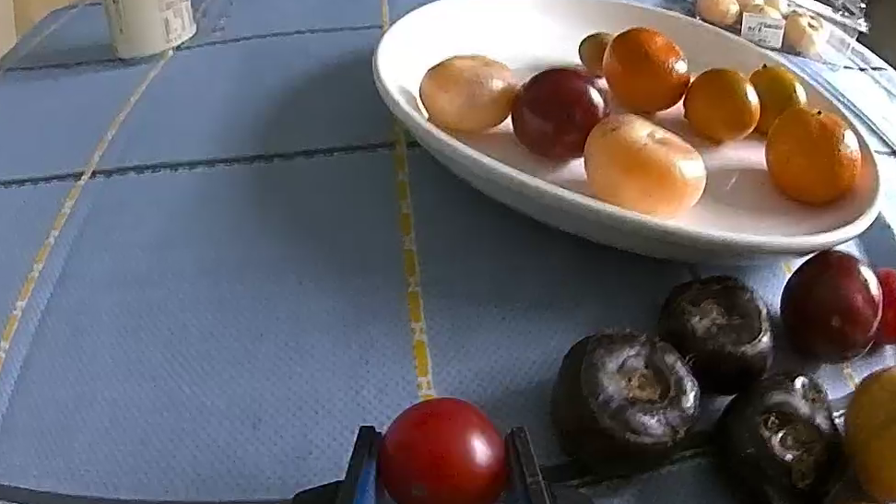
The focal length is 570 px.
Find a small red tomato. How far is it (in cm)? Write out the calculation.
Location: (443, 469)
Edges: (394, 500), (492, 425)
Size in pixels = sqrt((492 - 394)^2 + (500 - 425)^2) = 123 px
Actual size ≈ 2.5 cm
Depth = focal length * actual size / size in pixels = 570 * 2.5 / 123 = 11.6 cm
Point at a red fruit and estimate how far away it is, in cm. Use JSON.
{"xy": [833, 294], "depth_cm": 16.1}
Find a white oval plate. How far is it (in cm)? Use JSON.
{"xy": [525, 28], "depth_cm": 32.6}
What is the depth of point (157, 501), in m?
0.139
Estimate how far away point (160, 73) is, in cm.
32.1
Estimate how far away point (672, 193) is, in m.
0.192
